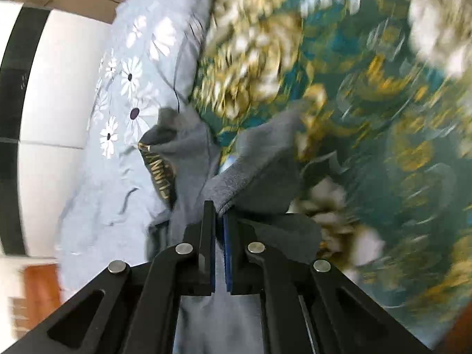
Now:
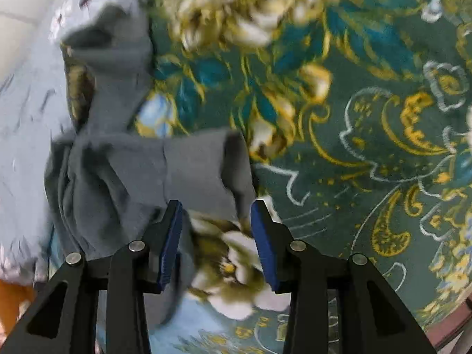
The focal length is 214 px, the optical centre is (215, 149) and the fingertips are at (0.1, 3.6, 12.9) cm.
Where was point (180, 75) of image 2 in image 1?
[236, 136]
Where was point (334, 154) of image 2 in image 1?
[349, 126]
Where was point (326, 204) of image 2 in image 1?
[359, 160]
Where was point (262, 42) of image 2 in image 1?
[276, 91]
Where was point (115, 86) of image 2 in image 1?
[192, 163]
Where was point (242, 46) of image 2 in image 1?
[265, 100]
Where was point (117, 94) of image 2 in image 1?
[196, 169]
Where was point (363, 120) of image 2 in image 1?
[353, 97]
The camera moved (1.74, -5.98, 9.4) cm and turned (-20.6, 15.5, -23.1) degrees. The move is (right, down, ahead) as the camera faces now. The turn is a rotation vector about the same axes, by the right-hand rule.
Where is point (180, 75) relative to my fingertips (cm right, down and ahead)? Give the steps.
In image 1: (236, 136)
Lens distortion: too large to triangulate
Depth by eye ≈ 23.7 cm
Right of the camera ≈ -4.1 cm
Down from the camera ≈ -8.6 cm
Offset = (right, down, depth) - fingertips = (-4.1, -8.6, 23.7) - (0.1, 3.6, 12.9) = (-4.2, -12.2, 10.8) cm
Is that point where the fingertips would close? no
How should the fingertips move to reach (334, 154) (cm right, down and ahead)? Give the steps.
In image 1: (349, 126)
Lens distortion: too large to triangulate
Depth by eye ≈ 15.2 cm
Right of the camera ≈ 9.5 cm
Down from the camera ≈ 0.4 cm
Offset = (right, down, depth) - fingertips = (9.5, 0.4, 15.2) - (0.1, 3.6, 12.9) = (9.4, -3.2, 2.3) cm
Is that point where the fingertips would close? no
